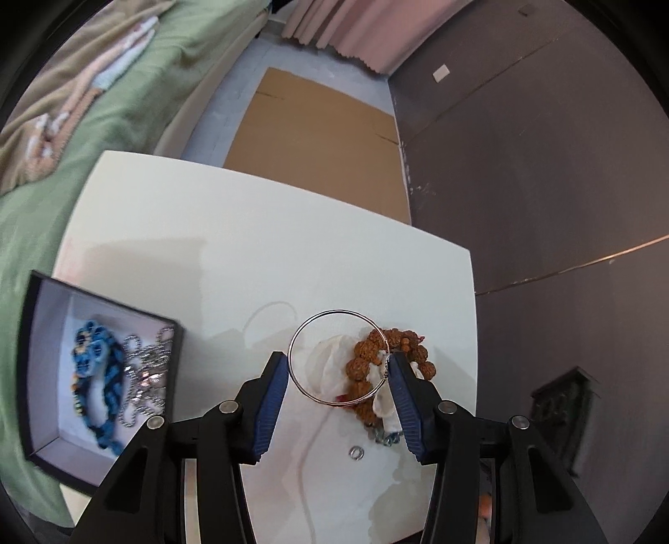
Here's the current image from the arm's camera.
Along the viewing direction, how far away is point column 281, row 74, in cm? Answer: Roughly 82.3 cm.
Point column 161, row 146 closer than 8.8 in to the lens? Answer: No
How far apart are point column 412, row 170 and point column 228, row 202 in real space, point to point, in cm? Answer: I'd say 98.1 cm.
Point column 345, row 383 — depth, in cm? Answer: That's 20.2 cm.
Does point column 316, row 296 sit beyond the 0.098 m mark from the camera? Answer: Yes
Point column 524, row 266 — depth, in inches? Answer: It's 20.6 in away.
